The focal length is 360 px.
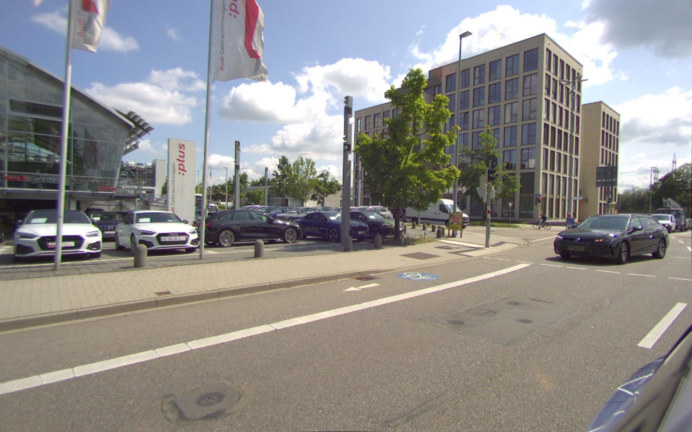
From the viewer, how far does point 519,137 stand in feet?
176

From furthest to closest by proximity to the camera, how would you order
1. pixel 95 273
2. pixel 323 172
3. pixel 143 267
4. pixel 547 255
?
1. pixel 323 172
2. pixel 547 255
3. pixel 143 267
4. pixel 95 273

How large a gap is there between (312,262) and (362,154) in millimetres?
7627

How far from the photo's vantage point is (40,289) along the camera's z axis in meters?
5.86

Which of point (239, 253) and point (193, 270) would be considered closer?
point (193, 270)

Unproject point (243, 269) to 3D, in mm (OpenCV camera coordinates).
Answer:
(-2204, 1252, 8045)

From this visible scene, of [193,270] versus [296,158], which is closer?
[193,270]

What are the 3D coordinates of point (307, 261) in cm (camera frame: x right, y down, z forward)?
(-88, 126, 941)

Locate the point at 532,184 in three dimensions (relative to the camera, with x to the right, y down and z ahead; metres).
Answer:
(27.97, -3.93, 52.49)

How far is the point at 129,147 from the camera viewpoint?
1072 inches

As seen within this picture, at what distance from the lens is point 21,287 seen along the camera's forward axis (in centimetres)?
590

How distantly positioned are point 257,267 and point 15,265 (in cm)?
570

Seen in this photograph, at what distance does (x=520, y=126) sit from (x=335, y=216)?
46080mm

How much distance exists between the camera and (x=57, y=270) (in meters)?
7.39

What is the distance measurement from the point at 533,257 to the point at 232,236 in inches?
425

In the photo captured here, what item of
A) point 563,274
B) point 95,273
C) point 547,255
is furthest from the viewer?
point 547,255

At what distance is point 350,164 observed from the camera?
48.7 feet

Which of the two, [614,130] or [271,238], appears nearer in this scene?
[271,238]

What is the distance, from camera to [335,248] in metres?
12.6

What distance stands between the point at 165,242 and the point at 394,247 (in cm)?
756

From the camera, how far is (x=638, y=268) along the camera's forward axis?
375 inches

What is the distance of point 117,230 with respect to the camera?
12774 mm

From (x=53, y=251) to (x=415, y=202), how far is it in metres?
12.5
